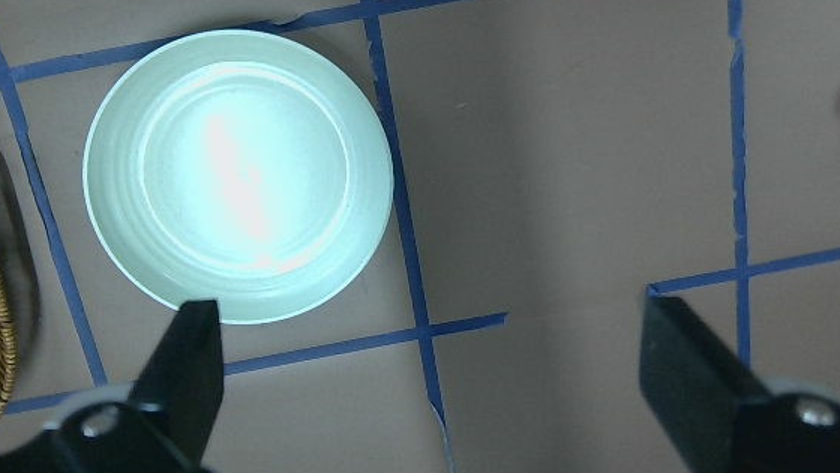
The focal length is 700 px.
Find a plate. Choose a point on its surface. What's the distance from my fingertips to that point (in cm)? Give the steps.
Where the fingertips would meet: at (430, 315), depth ≈ 15.9 cm
Plate: at (239, 183), depth ≈ 47.0 cm
Ahead = object depth − fingertip depth = 47.0 − 15.9 = 31.1 cm
Right of the fingertips ≈ -10.5 cm
Down from the fingertips ≈ -1.3 cm
Total distance = √(ahead² + right² + down²) = √(31.1² + (-10.5)² + (-1.3)²) = 32.9 cm
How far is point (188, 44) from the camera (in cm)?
43.3
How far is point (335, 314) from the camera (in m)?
0.507
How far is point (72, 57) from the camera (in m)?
0.447
